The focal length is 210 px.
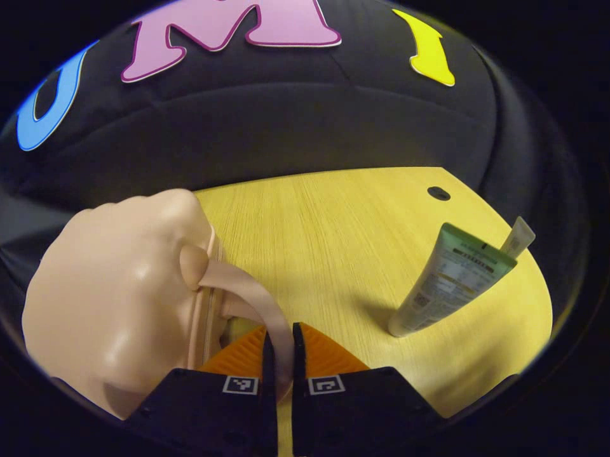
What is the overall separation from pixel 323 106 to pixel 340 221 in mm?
246

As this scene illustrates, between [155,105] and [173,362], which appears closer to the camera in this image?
[173,362]

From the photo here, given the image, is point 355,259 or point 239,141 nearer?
point 355,259

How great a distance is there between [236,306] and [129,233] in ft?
0.392

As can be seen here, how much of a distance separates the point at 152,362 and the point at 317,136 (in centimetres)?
43.9

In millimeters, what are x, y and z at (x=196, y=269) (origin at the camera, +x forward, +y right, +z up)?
(135, -81, -35)

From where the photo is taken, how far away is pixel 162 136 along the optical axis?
0.904ft

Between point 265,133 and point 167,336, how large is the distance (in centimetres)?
38.0

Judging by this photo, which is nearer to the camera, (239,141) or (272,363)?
(272,363)

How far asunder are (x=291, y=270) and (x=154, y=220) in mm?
192

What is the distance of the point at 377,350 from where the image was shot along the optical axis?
18.0 cm

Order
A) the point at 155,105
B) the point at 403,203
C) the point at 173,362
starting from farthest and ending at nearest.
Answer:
1. the point at 403,203
2. the point at 155,105
3. the point at 173,362

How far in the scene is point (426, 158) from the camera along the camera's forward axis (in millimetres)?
446

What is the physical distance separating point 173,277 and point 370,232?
290mm

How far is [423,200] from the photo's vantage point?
0.385 meters

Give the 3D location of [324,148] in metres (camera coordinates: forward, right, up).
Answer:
(0.396, 0.044, 0.189)

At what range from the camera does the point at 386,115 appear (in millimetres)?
339

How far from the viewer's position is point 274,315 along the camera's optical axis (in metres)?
0.120

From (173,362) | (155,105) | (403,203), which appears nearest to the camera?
(173,362)

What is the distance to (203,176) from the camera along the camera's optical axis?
396 mm

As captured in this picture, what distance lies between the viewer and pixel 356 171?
0.464m

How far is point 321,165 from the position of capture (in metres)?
0.434

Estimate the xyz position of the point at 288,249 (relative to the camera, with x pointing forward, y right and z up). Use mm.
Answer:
(305, -25, -35)
